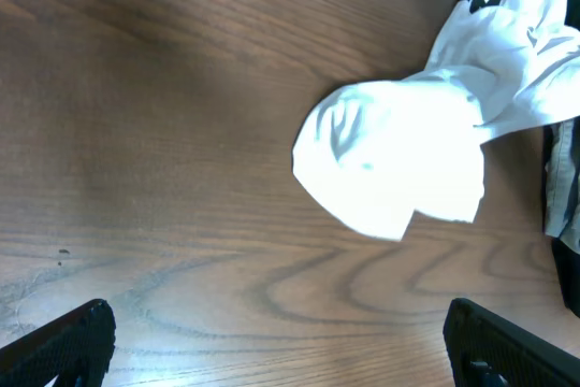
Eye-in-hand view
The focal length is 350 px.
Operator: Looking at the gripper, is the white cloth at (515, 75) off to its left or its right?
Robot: right
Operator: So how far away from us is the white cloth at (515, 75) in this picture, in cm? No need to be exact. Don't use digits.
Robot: thirty-six centimetres
